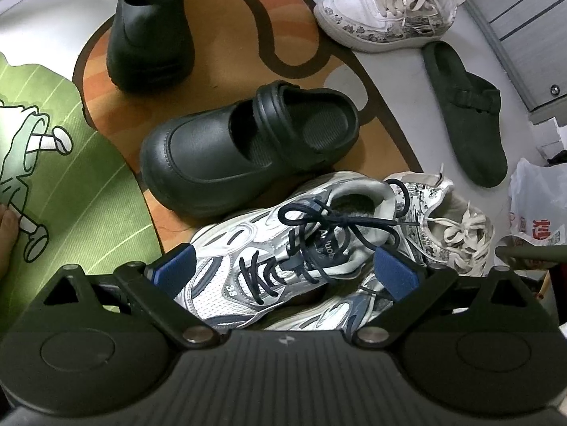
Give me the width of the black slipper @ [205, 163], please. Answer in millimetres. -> 90 millimetres
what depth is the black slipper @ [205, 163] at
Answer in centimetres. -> 26.6 centimetres
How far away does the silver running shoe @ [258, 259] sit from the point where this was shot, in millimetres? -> 254 millimetres
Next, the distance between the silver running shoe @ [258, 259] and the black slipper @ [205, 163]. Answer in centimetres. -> 9.8 centimetres
